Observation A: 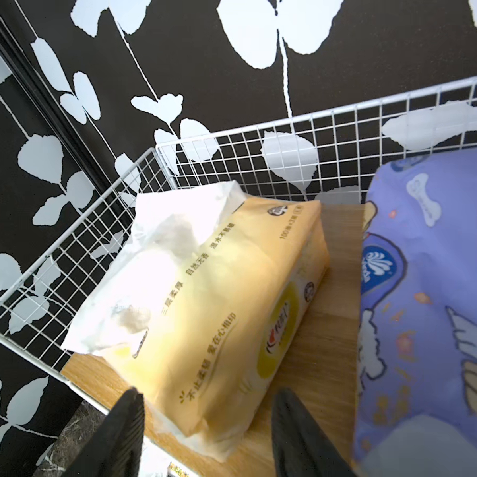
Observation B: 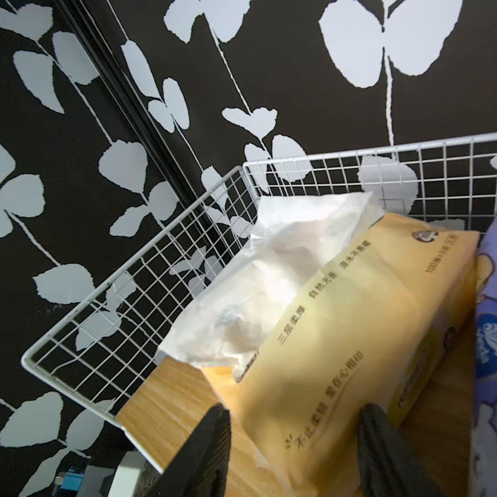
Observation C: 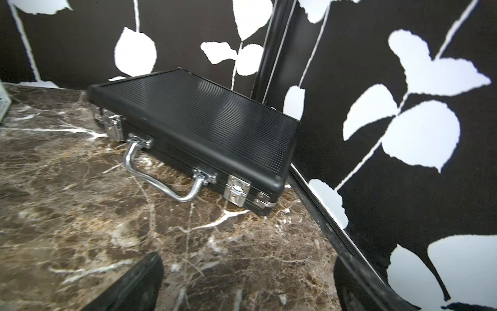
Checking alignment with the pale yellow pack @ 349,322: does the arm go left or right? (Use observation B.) Right.
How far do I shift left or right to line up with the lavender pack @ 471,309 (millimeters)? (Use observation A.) About 87 millimeters to the right.
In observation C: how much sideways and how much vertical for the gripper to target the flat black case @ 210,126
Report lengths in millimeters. It needs 54 millimeters to the left and 16 millimeters up.
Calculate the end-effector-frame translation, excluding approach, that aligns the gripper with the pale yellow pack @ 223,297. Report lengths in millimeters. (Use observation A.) Adjust 8 millimeters to the right and 16 millimeters up.
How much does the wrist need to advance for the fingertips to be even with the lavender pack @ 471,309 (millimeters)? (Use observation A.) About 8 millimeters along the axis.
